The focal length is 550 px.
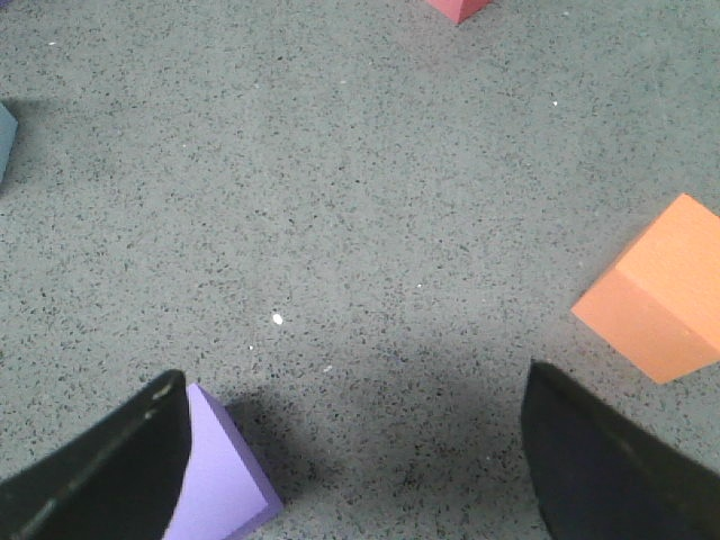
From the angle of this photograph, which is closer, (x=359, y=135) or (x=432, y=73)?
(x=359, y=135)

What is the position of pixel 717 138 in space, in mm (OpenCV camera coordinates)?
(239, -78, 370)

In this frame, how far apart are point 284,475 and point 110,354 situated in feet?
0.375

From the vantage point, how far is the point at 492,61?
0.394 m

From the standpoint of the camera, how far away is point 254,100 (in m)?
0.376

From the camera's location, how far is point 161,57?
0.389m

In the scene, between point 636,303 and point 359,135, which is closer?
point 636,303

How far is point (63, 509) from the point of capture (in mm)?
68

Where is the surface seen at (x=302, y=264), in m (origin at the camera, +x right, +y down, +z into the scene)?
(-0.032, 0.005, 0.326)

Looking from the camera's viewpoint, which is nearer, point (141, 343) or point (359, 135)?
point (141, 343)

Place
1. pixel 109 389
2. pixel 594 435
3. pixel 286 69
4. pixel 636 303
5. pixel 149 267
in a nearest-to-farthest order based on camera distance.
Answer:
pixel 594 435 < pixel 636 303 < pixel 109 389 < pixel 149 267 < pixel 286 69

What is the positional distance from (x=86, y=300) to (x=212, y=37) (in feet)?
0.675

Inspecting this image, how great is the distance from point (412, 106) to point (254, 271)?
0.513 feet

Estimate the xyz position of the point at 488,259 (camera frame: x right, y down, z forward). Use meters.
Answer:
(0.079, 0.001, 0.330)

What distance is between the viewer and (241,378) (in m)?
0.298

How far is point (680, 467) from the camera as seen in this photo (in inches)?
3.03

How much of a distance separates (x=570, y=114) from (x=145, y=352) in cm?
30.7

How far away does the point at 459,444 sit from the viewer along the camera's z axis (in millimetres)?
286

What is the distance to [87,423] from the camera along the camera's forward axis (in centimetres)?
28.7

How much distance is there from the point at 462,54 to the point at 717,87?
6.98 inches

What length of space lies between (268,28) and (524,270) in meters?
0.249

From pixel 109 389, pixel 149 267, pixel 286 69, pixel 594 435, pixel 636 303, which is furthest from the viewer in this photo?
pixel 286 69

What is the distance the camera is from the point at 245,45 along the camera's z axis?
39.6 centimetres
